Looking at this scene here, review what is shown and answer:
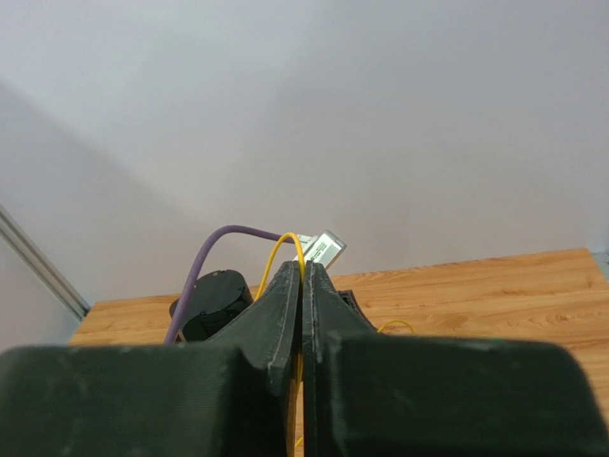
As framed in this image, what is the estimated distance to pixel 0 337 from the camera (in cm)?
85.4

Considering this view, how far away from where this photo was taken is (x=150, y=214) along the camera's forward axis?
0.827m

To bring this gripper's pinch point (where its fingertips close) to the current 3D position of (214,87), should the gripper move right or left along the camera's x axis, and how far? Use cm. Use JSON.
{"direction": "left", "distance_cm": 14.0}

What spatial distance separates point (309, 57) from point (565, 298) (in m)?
0.559

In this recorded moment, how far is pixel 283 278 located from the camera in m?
0.126

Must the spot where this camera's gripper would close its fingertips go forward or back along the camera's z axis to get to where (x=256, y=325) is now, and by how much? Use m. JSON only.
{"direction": "back", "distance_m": 0.061}

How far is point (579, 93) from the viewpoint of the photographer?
1.886 feet

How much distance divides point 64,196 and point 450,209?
2.485 feet

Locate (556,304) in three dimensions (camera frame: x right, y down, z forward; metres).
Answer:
(0.410, 0.123, 0.665)

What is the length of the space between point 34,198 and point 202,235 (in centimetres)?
36.3

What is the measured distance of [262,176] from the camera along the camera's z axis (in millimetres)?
734

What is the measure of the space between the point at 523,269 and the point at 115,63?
77.7 centimetres

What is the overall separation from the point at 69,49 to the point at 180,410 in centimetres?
76.3

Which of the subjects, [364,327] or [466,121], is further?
[466,121]

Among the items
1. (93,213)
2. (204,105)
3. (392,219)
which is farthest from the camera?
(93,213)

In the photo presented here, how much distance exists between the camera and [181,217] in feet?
2.691

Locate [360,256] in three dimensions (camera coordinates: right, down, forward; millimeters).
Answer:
(112, 55, 820)

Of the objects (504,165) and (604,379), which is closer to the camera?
(604,379)

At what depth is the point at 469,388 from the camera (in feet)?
0.105

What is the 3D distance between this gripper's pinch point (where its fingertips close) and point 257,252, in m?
0.712

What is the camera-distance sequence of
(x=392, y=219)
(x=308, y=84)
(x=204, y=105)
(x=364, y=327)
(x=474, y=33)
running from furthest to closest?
(x=392, y=219) → (x=204, y=105) → (x=308, y=84) → (x=474, y=33) → (x=364, y=327)

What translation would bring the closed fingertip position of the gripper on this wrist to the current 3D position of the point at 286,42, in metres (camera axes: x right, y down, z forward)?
(-0.024, -0.284, 0.437)

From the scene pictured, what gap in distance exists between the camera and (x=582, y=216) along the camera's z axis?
696 mm

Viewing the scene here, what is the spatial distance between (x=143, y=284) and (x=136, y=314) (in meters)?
0.071

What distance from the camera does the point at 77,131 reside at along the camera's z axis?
72.5 cm

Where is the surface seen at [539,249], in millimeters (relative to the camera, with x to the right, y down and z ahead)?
(432, 39, 752)

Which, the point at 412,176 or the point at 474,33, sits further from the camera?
the point at 412,176
